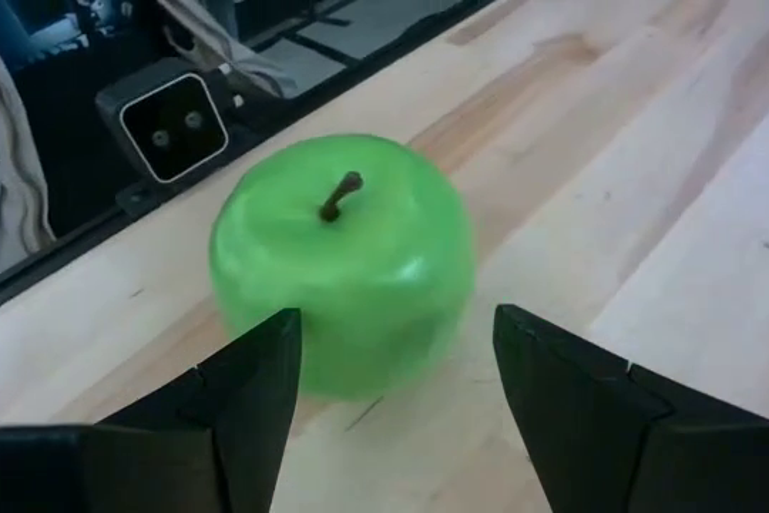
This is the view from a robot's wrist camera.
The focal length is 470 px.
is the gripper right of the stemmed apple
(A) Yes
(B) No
(A) Yes
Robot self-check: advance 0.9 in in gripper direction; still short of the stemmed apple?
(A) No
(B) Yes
(A) No
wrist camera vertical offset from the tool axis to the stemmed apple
0.5 in up
